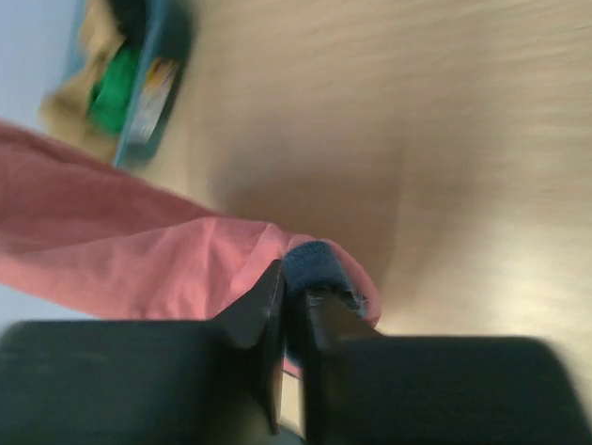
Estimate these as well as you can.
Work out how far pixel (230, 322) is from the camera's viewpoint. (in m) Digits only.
0.082
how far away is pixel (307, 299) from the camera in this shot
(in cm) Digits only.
9.8
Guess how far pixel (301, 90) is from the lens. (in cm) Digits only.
46.0
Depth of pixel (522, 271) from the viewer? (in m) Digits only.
0.329
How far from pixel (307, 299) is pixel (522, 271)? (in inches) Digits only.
12.1
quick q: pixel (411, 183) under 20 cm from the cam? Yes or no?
no
